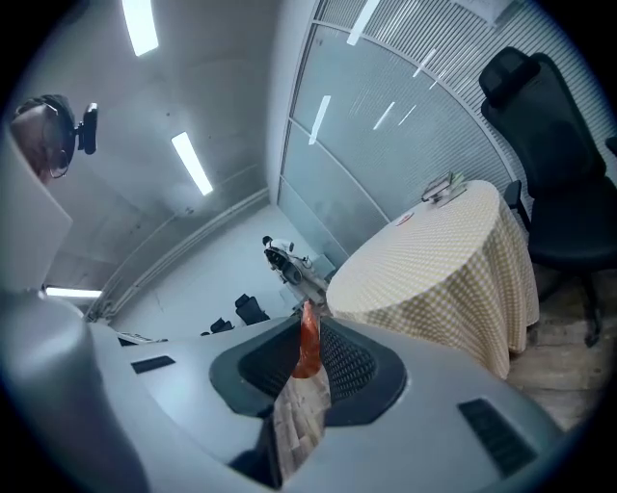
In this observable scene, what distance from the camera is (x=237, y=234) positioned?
3.213 metres

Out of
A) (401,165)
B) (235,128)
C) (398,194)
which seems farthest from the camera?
(235,128)

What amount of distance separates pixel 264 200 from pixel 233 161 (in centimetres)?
118.2

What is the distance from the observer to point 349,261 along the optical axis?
1.071m

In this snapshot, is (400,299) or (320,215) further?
(320,215)

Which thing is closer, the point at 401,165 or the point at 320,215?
the point at 401,165

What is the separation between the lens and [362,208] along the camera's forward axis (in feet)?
5.098

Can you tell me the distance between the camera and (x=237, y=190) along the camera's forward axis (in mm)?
3046

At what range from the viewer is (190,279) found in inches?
107.11

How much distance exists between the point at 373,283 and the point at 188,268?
12.445ft

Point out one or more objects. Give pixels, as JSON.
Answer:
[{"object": "orange shrimp", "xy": [307, 342]}]

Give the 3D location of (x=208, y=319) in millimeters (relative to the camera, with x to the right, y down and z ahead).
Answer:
(-2180, 1590, 2590)

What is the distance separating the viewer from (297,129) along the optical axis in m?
1.474

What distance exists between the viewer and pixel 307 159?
5.589 feet

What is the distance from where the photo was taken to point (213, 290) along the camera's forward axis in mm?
2783

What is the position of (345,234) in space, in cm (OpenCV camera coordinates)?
(52.4, -16.5, 209.0)

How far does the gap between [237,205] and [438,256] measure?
3258 mm

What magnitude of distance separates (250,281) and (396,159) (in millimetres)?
3200
